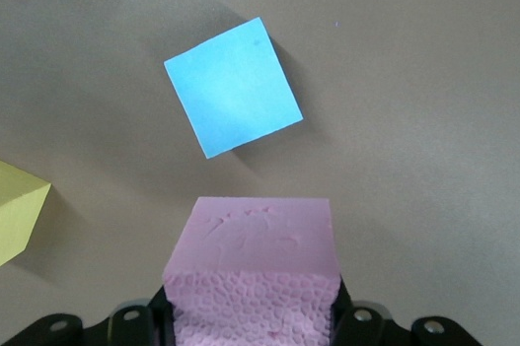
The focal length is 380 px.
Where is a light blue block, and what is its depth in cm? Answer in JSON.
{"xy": [231, 86], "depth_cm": 21.3}
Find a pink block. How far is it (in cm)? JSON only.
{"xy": [253, 269], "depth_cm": 12.4}
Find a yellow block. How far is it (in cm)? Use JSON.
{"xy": [3, 197], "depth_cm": 24.3}
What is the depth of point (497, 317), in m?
0.30
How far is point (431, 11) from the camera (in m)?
0.26
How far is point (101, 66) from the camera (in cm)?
26.8
